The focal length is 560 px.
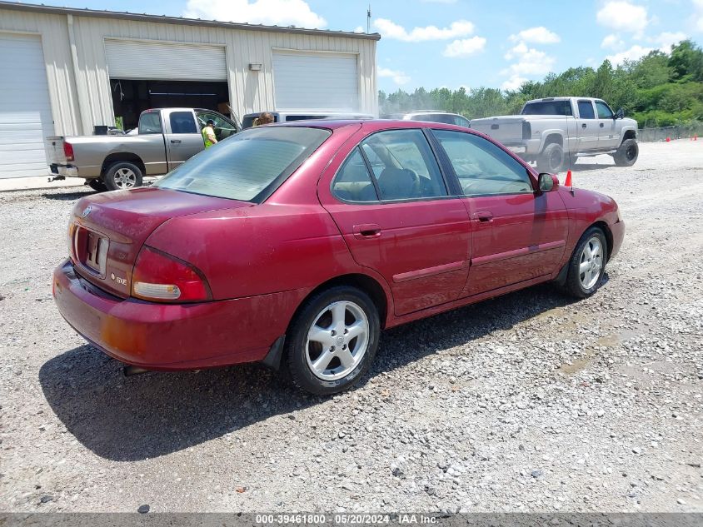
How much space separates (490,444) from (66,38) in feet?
56.7

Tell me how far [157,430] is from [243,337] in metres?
0.72

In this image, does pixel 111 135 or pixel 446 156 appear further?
pixel 111 135

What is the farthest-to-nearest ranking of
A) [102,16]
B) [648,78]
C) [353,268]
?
[648,78] → [102,16] → [353,268]

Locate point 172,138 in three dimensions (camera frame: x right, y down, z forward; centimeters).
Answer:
(-402, -281, 1268)

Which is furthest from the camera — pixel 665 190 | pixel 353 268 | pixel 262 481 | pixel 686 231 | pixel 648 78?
pixel 648 78

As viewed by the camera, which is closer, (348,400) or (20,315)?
(348,400)

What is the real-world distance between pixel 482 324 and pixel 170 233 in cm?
274

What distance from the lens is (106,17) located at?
1626 cm

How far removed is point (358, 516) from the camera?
2.42 meters

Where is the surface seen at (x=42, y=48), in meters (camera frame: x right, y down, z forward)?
(-8.57, -5.97, 15.64)

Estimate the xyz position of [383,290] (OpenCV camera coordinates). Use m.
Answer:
(0.20, 0.17, 3.53)

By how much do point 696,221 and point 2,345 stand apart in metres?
8.94

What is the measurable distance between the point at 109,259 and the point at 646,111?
60834mm

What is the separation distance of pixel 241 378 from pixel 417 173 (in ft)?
5.90

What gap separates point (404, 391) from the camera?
11.5ft

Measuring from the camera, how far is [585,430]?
305cm

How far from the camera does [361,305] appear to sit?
11.2ft

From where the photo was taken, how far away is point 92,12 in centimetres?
1590

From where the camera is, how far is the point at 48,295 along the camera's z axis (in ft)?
17.3

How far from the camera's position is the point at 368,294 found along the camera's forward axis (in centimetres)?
358

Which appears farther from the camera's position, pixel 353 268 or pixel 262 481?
pixel 353 268

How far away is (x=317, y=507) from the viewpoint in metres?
2.47
